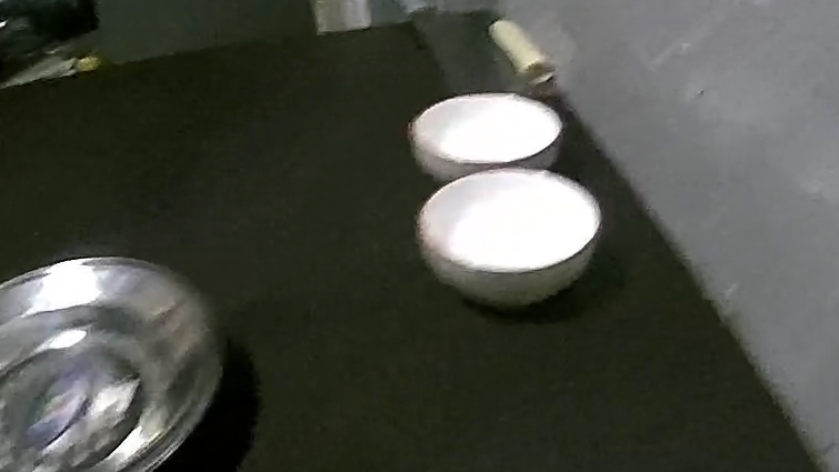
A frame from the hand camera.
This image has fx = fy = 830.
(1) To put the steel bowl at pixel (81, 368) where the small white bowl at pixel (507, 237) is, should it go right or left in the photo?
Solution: Right
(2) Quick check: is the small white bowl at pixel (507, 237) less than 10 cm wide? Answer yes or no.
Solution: Yes
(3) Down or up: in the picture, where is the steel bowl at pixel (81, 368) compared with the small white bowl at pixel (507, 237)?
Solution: Down
